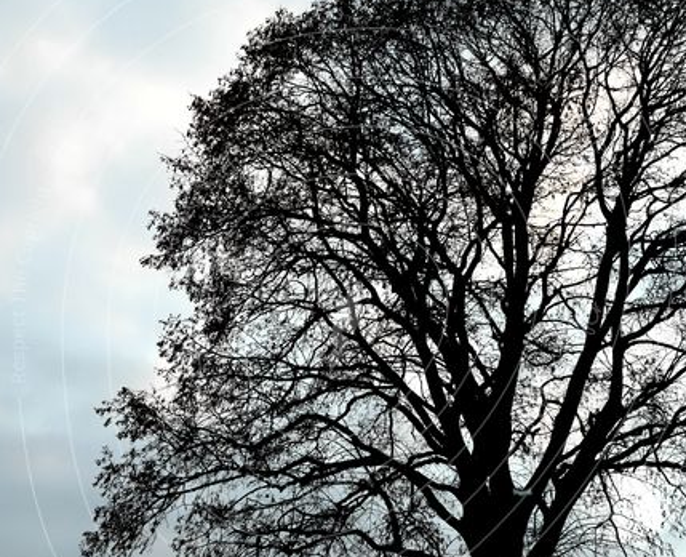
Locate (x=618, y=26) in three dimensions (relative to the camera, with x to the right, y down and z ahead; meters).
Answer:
(4.64, -4.24, 19.63)

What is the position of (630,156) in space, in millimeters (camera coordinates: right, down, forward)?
(4919, -2080, 19691)

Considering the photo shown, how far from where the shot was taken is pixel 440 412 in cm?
1875

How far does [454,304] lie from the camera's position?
1940 cm

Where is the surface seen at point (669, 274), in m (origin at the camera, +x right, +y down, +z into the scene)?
(5.40, -0.06, 18.90)

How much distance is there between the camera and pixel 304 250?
1921 centimetres

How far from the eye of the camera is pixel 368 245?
1945 centimetres

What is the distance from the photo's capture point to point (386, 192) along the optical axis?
19.4 meters

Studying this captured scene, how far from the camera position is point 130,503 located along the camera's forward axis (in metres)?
17.9

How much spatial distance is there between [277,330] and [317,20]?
538 cm

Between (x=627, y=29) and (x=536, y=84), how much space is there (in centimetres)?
185

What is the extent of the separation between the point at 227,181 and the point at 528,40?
561cm

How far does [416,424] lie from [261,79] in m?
6.45

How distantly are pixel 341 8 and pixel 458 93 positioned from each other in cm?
249

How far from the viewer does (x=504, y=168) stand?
1950 centimetres

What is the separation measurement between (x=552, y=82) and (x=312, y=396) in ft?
21.9

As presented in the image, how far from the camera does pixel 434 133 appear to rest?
63.3 ft

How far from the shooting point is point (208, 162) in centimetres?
2001
